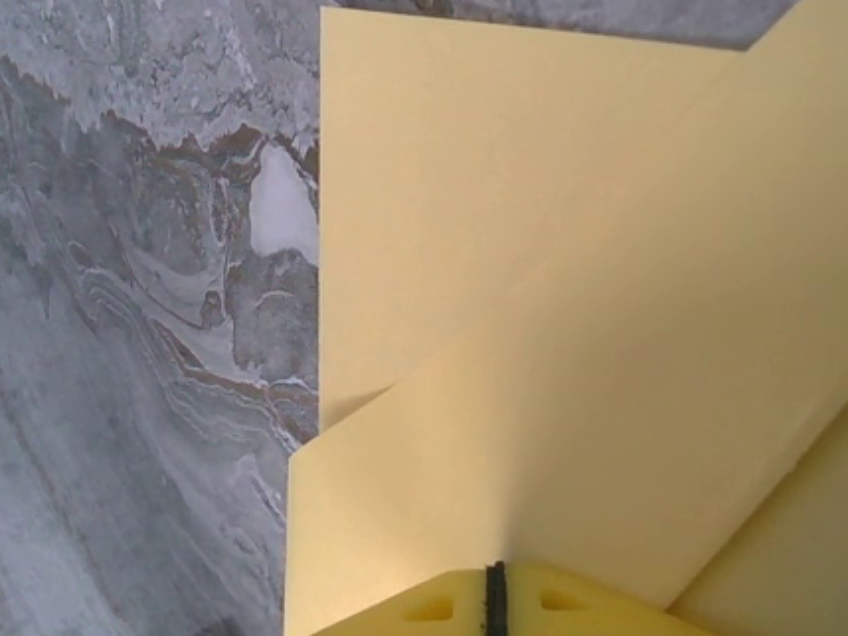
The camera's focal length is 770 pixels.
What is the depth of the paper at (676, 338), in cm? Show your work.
Actual size ≈ 3.1 cm
Edges: (571, 227), (793, 461)
Size in the image = √((793 − 571)² + (461 − 227)²) = 323 px
Depth = focal length × actual size / size in the image = 770 × 3.1 / 323 = 7.4 cm
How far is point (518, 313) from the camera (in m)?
0.09
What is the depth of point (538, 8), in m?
0.08
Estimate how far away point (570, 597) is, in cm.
8.0
